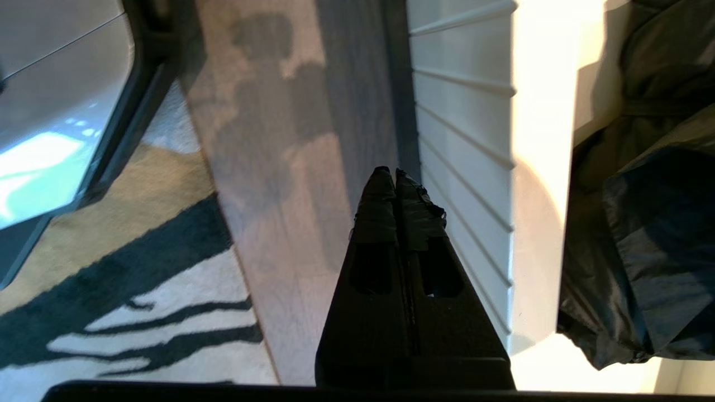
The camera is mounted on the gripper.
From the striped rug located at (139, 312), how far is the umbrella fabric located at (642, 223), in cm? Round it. 68 cm
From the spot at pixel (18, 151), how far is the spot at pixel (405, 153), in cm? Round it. 42 cm
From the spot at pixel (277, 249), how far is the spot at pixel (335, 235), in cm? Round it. 10 cm
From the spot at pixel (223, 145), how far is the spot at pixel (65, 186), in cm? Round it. 24 cm
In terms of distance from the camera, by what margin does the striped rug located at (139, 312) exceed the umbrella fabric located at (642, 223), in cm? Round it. 42 cm
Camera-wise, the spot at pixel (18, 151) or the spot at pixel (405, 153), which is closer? the spot at pixel (18, 151)
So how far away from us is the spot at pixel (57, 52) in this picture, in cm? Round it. 24 cm
